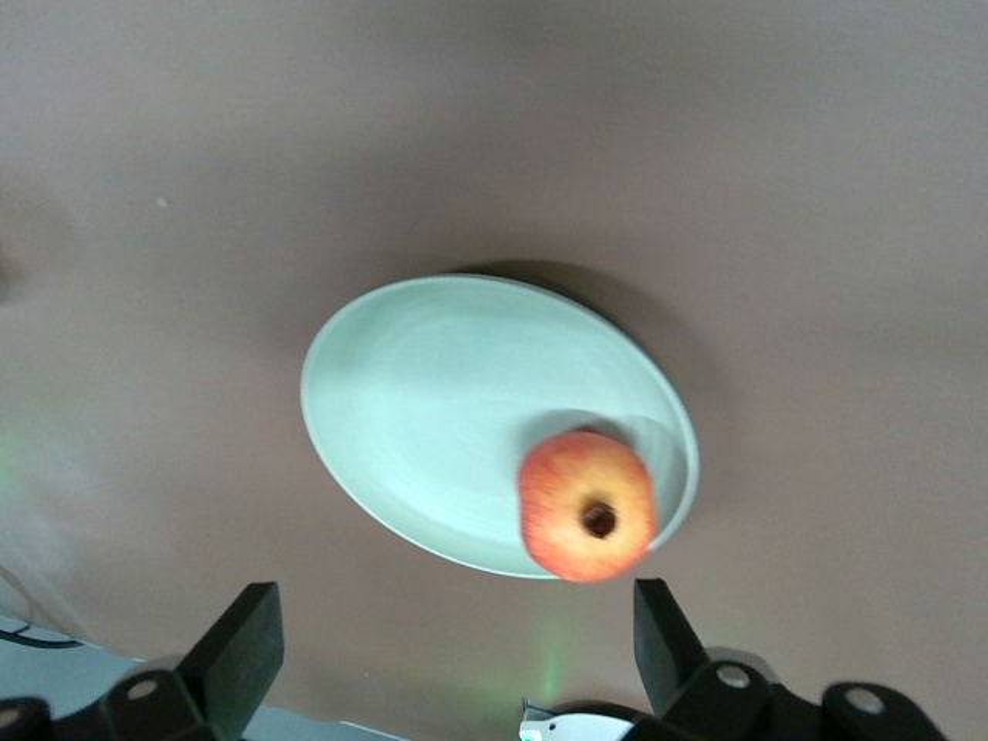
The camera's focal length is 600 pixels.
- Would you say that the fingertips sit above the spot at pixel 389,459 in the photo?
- no
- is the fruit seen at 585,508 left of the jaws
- no
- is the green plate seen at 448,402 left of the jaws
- yes
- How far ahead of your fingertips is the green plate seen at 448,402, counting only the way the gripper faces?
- 192 millimeters
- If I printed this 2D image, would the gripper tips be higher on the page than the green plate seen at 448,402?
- no
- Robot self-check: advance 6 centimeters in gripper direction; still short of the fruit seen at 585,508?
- yes
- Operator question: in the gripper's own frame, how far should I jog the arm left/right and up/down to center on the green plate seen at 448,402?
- left: 16 millimeters; up: 21 millimeters
